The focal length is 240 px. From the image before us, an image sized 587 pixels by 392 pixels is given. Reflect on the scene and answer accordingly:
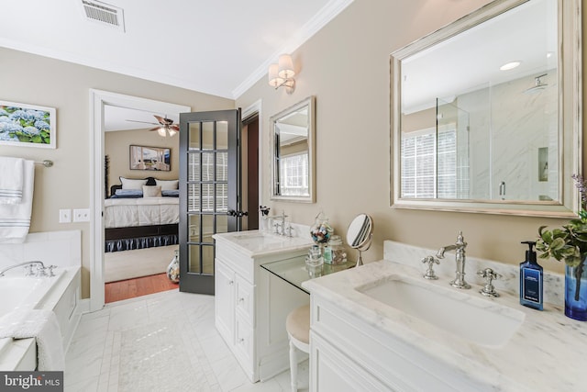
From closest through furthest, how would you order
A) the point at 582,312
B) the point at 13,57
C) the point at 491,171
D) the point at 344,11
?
the point at 582,312 → the point at 491,171 → the point at 344,11 → the point at 13,57

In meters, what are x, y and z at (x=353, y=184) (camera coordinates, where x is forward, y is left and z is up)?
(1.62, -0.40, 0.08)

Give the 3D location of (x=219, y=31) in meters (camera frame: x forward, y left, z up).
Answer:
(2.04, 0.62, 1.38)

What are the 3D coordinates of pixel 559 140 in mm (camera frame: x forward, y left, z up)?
(854, -932, 193)

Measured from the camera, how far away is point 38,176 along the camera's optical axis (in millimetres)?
2301

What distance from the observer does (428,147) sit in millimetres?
1229

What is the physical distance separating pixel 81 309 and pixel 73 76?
2.31 m

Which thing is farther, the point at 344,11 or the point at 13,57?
the point at 13,57

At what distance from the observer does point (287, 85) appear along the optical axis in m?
2.18

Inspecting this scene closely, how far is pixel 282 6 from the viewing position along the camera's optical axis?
1.77m

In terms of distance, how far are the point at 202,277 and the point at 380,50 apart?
2.80 meters

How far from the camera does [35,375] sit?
1189mm

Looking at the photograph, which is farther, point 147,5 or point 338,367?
point 147,5

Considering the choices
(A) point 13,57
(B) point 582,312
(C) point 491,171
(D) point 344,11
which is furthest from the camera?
(A) point 13,57

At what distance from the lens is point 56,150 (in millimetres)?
2363

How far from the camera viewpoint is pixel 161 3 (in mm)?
1729

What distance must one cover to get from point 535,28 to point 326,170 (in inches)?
47.8

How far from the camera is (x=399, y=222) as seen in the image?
4.46 ft

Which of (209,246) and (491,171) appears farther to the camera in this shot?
(209,246)

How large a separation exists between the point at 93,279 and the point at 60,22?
91.1 inches

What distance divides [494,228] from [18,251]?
3606 millimetres

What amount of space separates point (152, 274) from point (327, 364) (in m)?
3.41

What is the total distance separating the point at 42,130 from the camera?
2.29m
